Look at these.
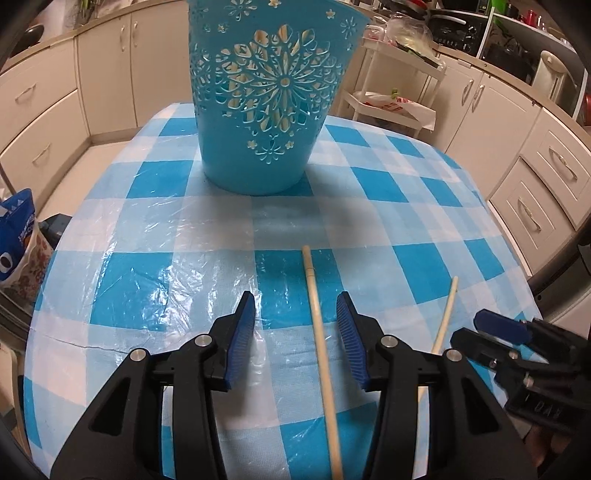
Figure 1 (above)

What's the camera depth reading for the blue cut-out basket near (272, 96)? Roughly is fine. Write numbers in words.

one hundred twenty-one millimetres

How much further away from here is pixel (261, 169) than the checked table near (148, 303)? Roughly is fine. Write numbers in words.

fifty-six millimetres

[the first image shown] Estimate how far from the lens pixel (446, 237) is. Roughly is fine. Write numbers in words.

two hundred eleven millimetres

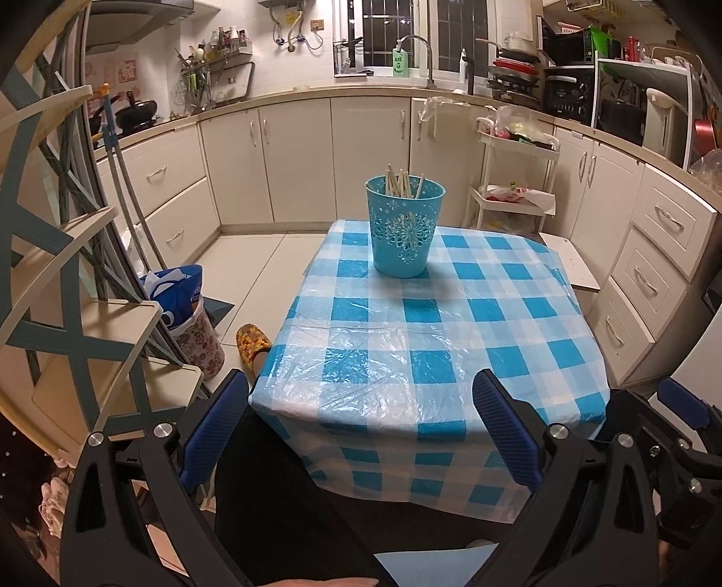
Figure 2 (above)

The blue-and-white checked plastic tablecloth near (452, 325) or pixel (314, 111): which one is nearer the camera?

the blue-and-white checked plastic tablecloth near (452, 325)

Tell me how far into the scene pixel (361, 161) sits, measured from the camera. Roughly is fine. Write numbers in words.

one thousand two hundred eighty-nine millimetres

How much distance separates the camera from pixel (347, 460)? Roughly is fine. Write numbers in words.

three hundred forty millimetres

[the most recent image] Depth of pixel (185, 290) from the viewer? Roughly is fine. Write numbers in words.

six hundred sixty-two millimetres

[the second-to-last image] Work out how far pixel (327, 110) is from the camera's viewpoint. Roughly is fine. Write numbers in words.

one hundred fifty-five millimetres

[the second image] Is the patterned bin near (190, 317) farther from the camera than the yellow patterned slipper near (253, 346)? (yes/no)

no

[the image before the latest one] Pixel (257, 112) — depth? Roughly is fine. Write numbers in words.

one hundred thirty millimetres

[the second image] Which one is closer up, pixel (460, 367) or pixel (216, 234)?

pixel (460, 367)

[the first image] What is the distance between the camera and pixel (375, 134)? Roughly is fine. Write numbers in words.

three hundred thirty-nine millimetres

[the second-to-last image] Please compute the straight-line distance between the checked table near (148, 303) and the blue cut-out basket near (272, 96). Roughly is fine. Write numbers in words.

one hundred fifty-one millimetres

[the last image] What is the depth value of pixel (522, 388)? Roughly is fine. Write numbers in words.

three hundred twenty-one millimetres

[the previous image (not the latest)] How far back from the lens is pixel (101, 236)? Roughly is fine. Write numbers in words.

one hundred thirty-four millimetres

